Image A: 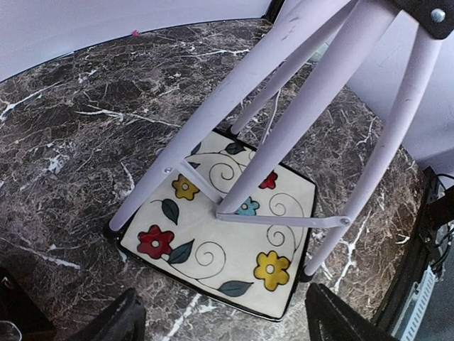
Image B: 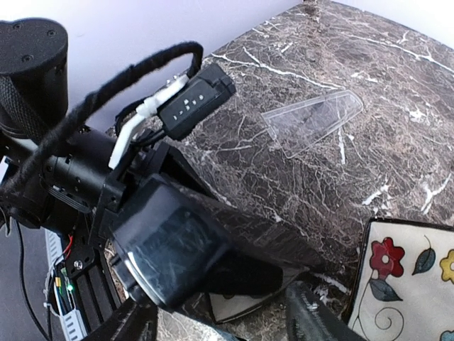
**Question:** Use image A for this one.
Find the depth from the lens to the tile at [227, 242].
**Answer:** Approximately 28.0 cm

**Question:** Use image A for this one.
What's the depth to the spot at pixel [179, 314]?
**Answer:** Approximately 23.2 cm

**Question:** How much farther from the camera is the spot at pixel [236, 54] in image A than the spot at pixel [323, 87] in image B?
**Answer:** 18.0 cm

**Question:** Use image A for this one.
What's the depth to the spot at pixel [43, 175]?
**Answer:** Approximately 26.2 cm

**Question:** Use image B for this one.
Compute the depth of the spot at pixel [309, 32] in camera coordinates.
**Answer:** Approximately 41.6 cm

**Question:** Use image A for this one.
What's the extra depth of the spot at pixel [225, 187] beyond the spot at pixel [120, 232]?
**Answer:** Approximately 7.4 cm

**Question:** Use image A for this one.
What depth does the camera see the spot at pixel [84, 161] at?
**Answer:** Approximately 28.9 cm

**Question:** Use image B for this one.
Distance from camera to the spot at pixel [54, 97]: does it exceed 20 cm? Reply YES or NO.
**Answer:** NO

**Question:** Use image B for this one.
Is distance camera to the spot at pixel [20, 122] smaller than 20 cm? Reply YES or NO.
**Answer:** YES

